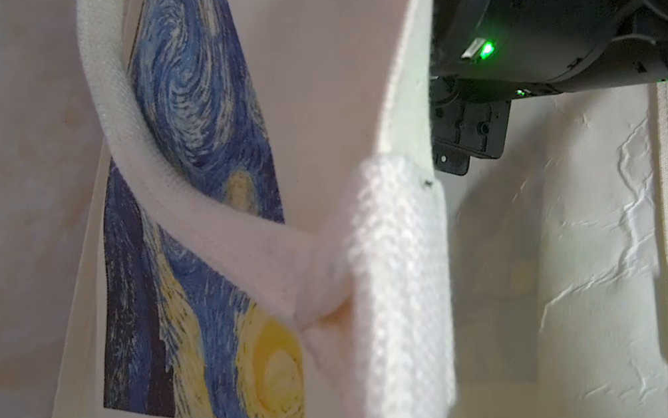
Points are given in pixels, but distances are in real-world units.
Distance of the spot at pixel 175,316 relative to the spot at pixel 53,198?
=> Approximately 24.6 centimetres
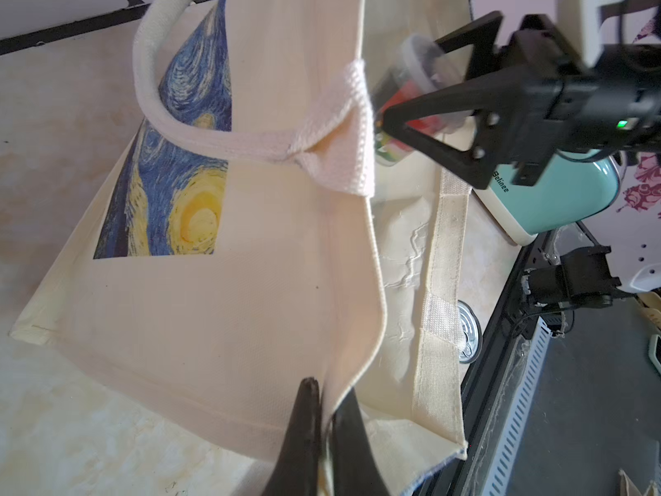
Distance of the spot at pixel 169,434 relative to the spot at pixel 511,414?
=> Approximately 49.6 centimetres
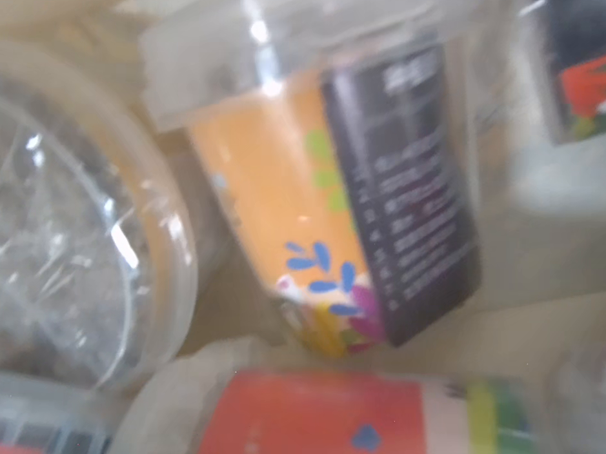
Distance of the spot at pixel 401,132 relative to the spot at pixel 313,22?
=> Approximately 2.1 centimetres
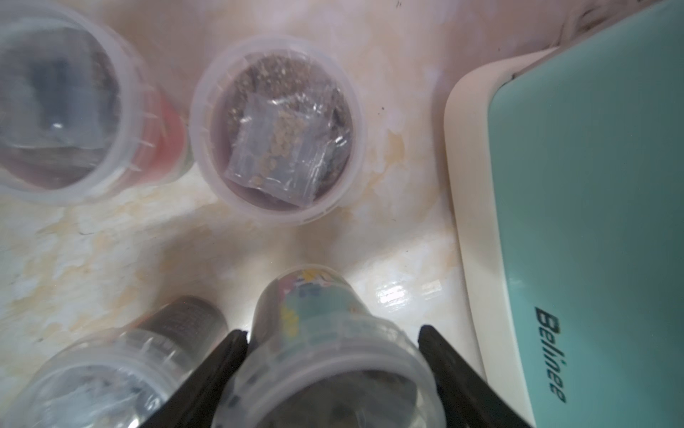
Distance of the mint Belinee toaster at 592,186 relative to the spot at pixel 487,141?
=> Approximately 5.1 centimetres
